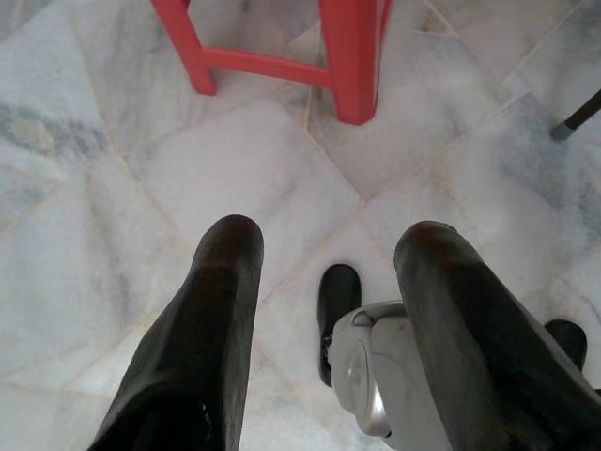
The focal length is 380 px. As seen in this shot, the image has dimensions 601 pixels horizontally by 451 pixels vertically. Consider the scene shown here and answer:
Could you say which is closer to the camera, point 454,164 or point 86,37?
point 454,164

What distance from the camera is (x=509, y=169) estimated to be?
25.34 inches

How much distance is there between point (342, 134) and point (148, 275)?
0.426 m

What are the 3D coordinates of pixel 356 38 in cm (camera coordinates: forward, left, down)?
(46.2, -6.1, -23.1)

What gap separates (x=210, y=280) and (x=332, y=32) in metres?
0.452

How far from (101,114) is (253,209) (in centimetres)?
35.5

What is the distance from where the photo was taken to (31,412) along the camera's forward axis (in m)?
0.679

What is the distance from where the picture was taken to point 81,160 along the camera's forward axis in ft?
2.355

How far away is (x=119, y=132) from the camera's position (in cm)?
71.4

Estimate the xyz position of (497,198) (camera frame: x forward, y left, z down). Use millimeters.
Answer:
(641, -322, -48)

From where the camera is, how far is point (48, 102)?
740mm

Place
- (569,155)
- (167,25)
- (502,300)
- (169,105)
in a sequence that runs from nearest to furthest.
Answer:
1. (502,300)
2. (167,25)
3. (569,155)
4. (169,105)

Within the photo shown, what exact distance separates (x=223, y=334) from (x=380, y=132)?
0.649m

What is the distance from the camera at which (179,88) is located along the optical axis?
70.9cm

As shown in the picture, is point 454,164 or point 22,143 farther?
point 22,143

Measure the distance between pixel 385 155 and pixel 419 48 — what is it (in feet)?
0.679

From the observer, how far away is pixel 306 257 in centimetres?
65.4

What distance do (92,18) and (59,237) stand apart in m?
0.438

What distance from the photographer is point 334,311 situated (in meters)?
0.591

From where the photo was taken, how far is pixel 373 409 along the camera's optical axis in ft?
0.865

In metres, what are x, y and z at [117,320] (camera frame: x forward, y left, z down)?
(0.676, 0.336, 0.167)

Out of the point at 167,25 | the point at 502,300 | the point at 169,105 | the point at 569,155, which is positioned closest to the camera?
the point at 502,300
